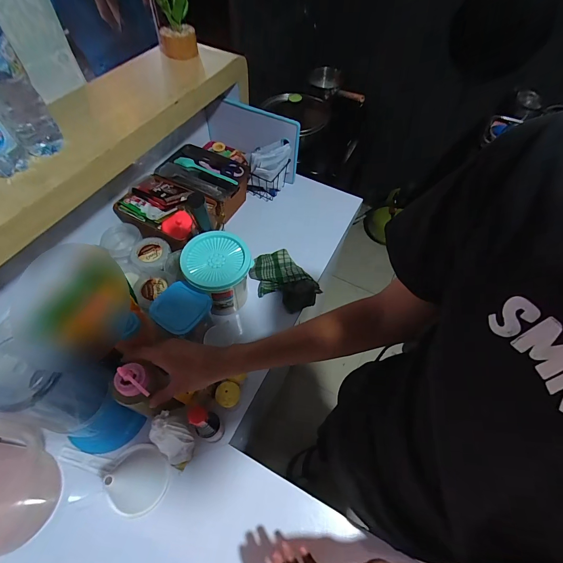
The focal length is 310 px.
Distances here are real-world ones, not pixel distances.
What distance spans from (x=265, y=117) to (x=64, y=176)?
1.627ft

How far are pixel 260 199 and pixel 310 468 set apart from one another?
3.299 feet

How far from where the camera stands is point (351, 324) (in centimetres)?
42.4

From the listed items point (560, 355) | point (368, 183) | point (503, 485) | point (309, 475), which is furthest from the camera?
point (368, 183)

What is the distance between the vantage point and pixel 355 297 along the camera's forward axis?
5.537 feet

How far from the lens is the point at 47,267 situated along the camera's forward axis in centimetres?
65.7

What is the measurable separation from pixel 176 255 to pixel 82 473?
0.440 m

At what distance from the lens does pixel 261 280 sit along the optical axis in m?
0.734

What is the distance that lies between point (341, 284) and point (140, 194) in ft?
3.904

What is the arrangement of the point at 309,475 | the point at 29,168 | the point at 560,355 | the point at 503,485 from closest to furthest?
the point at 560,355
the point at 503,485
the point at 29,168
the point at 309,475

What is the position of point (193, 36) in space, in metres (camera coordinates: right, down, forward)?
(-0.196, -0.543, 0.676)

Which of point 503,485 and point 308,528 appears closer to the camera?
point 503,485

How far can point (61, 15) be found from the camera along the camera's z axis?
121.7 cm

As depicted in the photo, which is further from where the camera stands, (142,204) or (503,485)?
(142,204)

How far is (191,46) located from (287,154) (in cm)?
31.3

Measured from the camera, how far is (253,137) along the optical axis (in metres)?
0.886

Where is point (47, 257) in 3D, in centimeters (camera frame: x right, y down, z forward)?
(-50.0, -5.1, 65.0)

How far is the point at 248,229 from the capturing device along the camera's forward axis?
956 mm

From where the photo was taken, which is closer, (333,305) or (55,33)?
(55,33)

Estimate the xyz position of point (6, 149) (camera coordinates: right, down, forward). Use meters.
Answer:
(-0.407, -0.196, 0.452)

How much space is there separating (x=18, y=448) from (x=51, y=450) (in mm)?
95

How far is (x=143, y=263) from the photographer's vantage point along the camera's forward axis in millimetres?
693

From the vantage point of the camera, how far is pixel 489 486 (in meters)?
0.280
